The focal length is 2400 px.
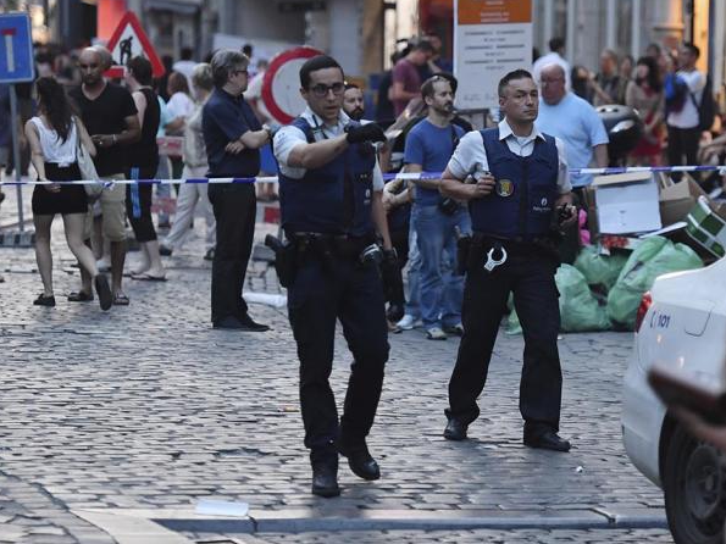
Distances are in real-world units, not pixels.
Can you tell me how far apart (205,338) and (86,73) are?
3.35m

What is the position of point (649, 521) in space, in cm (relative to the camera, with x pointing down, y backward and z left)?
(100, -956, -115)

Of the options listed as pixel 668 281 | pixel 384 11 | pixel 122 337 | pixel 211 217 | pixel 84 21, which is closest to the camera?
pixel 668 281

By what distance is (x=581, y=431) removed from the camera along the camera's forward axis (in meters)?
11.8

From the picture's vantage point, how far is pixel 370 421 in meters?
10.2

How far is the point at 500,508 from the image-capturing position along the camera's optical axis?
978 centimetres

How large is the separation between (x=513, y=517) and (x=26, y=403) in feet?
11.6

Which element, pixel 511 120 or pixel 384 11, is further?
pixel 384 11

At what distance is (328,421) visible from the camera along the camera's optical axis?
987 cm

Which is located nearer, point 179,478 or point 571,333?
point 179,478

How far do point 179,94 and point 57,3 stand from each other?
46.0m

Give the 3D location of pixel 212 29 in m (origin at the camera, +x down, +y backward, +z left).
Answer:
(-6.15, -61.05, 3.81)

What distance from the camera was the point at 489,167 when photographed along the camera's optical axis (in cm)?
1109

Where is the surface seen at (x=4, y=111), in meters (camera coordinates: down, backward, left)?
(-1.66, -24.87, 3.70)

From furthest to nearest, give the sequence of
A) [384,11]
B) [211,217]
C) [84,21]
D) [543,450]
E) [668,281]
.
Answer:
[84,21] > [384,11] > [211,217] > [543,450] > [668,281]

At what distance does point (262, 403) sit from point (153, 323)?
3.68 m

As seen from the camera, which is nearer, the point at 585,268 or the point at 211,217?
the point at 585,268

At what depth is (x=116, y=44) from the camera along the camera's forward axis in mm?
22823

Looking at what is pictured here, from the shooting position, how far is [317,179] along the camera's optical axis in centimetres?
987

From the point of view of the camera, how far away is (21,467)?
33.9 ft

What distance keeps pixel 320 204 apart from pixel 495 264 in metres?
1.51

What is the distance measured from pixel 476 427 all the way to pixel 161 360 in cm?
285

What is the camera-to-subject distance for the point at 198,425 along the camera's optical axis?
1165 cm
